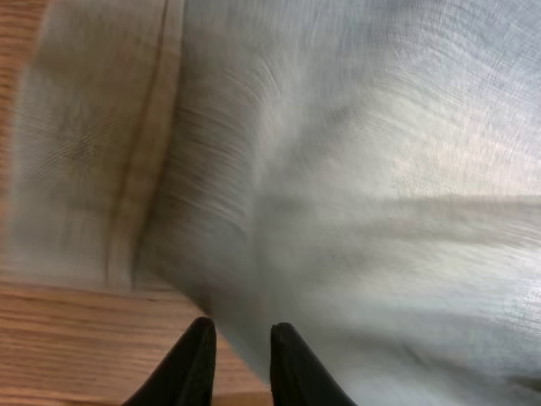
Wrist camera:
The surface at 443,306 or the surface at 536,79: which one is farther away from the camera?
the surface at 443,306
Compute the depth difference, the surface at 444,355 minus the surface at 517,174. In m, please.
roughly 0.029 meters
Estimate the distance between the camera and the surface at 511,383. In m, please.
roughly 0.216 meters
